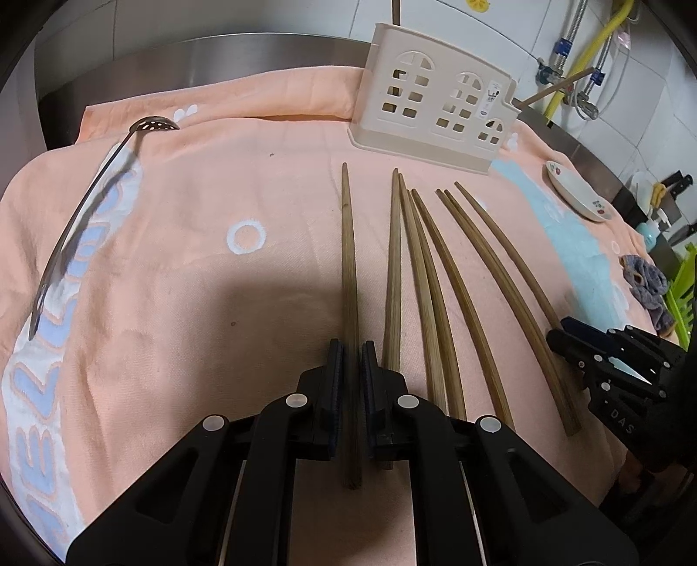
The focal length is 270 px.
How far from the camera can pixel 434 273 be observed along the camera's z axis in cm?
16.8

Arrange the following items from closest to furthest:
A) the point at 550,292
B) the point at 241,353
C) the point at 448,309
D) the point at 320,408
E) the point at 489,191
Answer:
the point at 320,408
the point at 241,353
the point at 448,309
the point at 550,292
the point at 489,191

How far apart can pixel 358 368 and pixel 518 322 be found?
0.123m

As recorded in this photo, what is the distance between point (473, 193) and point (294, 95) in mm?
233

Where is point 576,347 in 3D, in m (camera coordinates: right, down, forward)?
(0.153, 0.044, 0.129)

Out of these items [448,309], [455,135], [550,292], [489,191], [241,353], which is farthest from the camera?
[489,191]

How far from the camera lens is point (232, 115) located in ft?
0.779

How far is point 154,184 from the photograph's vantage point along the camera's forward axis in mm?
167

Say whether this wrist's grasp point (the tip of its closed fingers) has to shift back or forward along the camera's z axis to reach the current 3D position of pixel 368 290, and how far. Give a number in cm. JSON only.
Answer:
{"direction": "forward", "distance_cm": 2.1}

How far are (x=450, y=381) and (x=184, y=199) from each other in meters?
0.210

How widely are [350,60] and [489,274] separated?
30.2 cm

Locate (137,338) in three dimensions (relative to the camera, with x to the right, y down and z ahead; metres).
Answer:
(-0.107, 0.029, 0.100)

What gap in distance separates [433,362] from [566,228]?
34.3 cm

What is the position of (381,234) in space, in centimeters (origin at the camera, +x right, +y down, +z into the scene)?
(2.1, -3.3, 18.3)

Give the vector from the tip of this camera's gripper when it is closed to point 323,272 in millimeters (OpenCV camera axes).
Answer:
(-16, -40, 21)

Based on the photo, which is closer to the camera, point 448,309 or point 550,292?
point 448,309

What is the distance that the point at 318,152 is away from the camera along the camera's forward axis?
235 mm

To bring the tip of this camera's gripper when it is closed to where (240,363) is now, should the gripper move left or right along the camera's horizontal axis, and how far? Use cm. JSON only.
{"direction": "left", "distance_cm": 5.0}

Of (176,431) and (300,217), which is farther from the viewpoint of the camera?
(300,217)

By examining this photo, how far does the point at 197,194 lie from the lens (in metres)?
0.169

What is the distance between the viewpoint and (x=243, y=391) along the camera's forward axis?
0.103m

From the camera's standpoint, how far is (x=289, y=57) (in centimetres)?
23.3

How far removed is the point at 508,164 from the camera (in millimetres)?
380

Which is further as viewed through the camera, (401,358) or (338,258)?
(338,258)

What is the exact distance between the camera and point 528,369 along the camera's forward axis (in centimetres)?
14.1

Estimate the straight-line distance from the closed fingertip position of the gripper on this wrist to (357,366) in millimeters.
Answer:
10

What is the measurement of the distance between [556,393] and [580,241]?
0.955 ft
